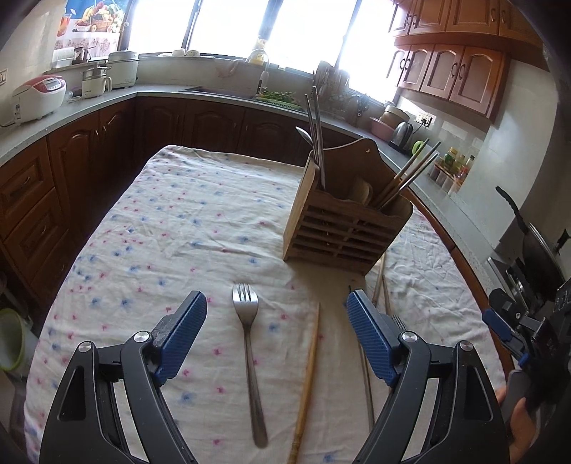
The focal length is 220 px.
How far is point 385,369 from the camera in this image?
0.212 feet

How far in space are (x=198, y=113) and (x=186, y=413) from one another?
131.7cm

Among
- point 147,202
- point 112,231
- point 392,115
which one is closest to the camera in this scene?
point 112,231

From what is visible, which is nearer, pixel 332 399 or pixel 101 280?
pixel 332 399

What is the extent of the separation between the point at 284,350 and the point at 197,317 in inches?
5.70

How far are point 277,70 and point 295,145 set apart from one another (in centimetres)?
72.5

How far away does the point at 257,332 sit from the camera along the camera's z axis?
8.55 inches

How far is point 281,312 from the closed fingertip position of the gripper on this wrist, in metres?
0.13

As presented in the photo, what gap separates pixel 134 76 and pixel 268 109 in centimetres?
111.6

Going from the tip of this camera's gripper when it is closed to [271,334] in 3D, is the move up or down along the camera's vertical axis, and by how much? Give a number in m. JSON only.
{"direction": "down", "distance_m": 0.072}

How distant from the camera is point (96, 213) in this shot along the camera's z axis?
0.91 m

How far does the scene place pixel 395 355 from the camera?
6.5 cm

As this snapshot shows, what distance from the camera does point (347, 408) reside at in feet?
0.55

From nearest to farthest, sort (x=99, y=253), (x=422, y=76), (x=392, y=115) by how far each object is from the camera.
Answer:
(x=99, y=253)
(x=422, y=76)
(x=392, y=115)

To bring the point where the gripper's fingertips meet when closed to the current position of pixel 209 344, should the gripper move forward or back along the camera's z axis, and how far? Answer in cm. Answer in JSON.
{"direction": "forward", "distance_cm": 6.2}

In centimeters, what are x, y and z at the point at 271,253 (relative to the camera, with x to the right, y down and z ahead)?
(-0.5, 2.7, 31.3)

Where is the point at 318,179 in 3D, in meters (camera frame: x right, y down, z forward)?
(0.050, -0.062, 0.242)

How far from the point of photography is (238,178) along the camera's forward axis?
44.6cm

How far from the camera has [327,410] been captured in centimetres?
16.3

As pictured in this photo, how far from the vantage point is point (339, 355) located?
0.710ft

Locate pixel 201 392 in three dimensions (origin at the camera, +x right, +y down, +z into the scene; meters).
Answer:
(-0.066, 0.143, 0.153)

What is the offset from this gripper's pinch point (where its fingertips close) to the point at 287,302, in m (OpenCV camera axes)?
(0.015, 0.048, 0.126)

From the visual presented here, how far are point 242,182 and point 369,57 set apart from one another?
6.329 feet

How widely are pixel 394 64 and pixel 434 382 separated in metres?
1.98

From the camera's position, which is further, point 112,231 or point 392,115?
point 392,115

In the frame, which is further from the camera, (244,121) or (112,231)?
(244,121)

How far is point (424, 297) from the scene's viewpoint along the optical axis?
0.32m
